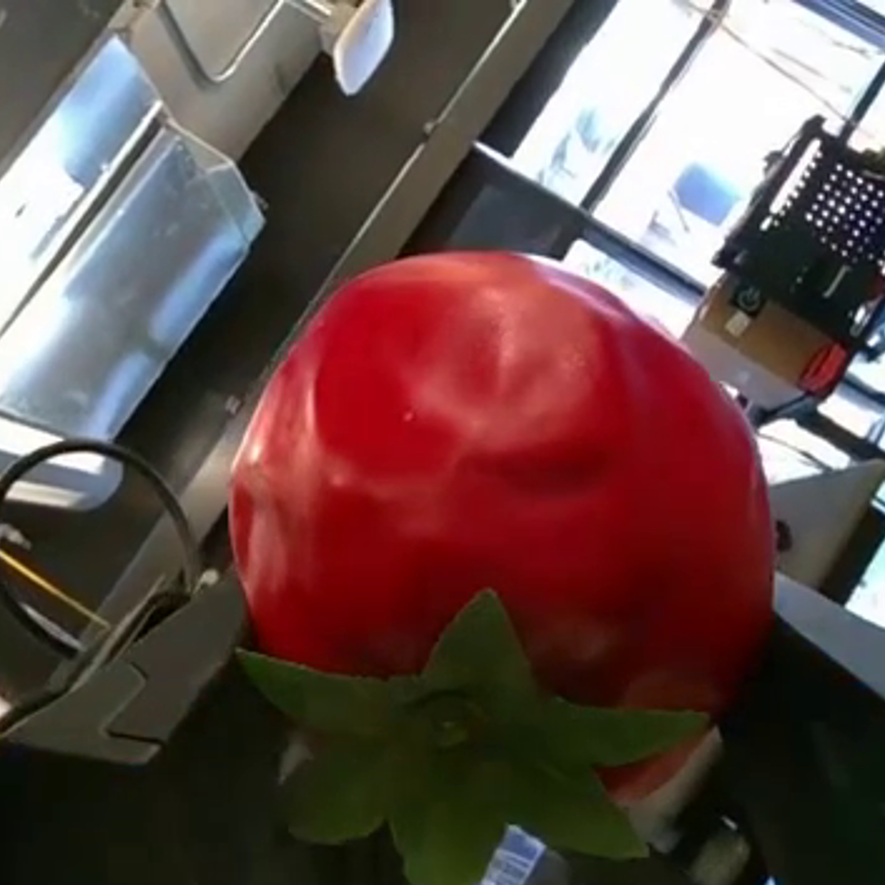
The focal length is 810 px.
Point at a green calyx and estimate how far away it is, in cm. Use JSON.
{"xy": [455, 753], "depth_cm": 7.7}
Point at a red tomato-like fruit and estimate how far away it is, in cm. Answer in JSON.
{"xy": [497, 442], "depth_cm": 7.0}
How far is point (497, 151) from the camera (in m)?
3.503
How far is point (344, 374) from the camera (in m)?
0.077
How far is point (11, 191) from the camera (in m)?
2.136
